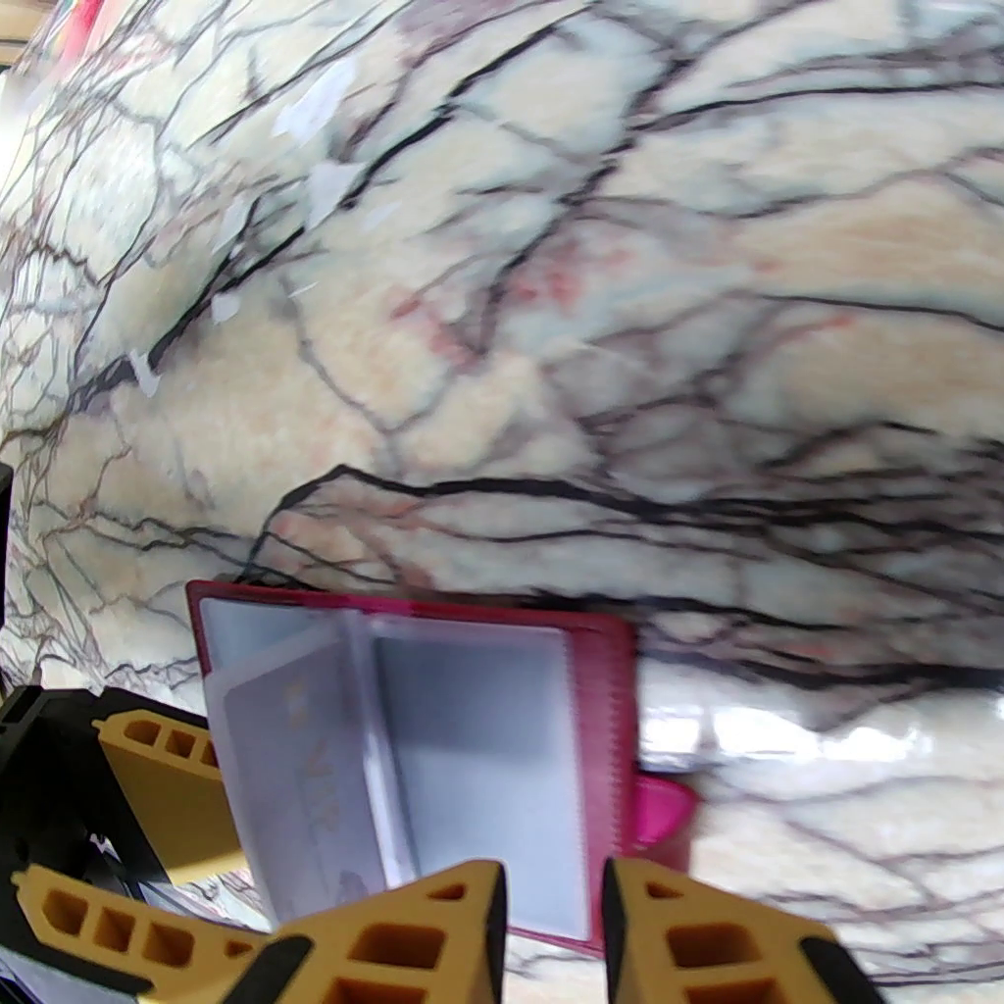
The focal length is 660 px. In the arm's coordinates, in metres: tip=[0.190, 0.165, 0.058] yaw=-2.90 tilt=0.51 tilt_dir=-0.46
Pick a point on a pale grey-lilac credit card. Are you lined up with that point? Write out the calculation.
Pale grey-lilac credit card: pixel (288, 763)
Going straight down, the gripper lands at: (675, 685)
Error right in the image: about -0.078 m
Error up in the image: about -0.018 m
Image right, in the arm's axes = (cos(yaw), sin(yaw)) = (cos(-2.90), sin(-2.90)) = (-0.971, -0.239)
Image up, in the arm's axes = (-sin(yaw), cos(yaw)) = (0.239, -0.971)
Move = error right * image right + error up * image up = -0.078 * (-0.971, -0.239) + (-0.018) * (0.239, -0.971) = (0.071, 0.036) m
Goal = tip + move = (0.190, 0.165) + (0.071, 0.036) = (0.261, 0.201) m
Distance to move = sqrt(0.071^2 + 0.036^2) = 0.080 m
Lined up (within 0.02 m)? 0.080 >= 0.02, so no
